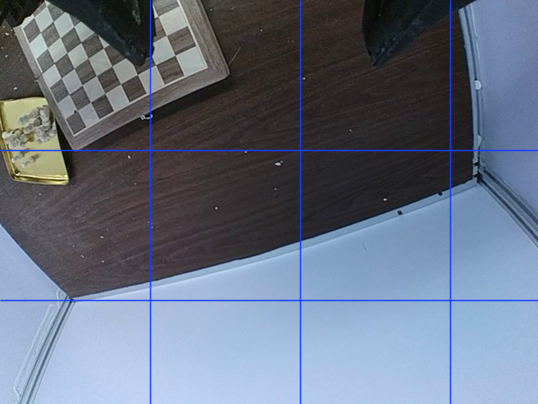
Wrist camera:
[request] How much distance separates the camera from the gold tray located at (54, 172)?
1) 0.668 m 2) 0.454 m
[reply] 2
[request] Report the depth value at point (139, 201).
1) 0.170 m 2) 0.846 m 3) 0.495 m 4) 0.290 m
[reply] 3
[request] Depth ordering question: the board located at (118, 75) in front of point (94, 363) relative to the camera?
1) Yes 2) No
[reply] 1
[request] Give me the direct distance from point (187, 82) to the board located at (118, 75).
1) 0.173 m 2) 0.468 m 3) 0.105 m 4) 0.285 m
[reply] 3
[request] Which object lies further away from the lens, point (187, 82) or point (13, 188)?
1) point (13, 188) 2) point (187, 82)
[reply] 1
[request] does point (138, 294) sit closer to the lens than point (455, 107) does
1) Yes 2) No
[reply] 2
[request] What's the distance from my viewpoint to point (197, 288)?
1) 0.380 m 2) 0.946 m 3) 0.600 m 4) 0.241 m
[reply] 3
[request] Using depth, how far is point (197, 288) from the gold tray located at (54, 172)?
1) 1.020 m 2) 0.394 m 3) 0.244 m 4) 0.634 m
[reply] 2
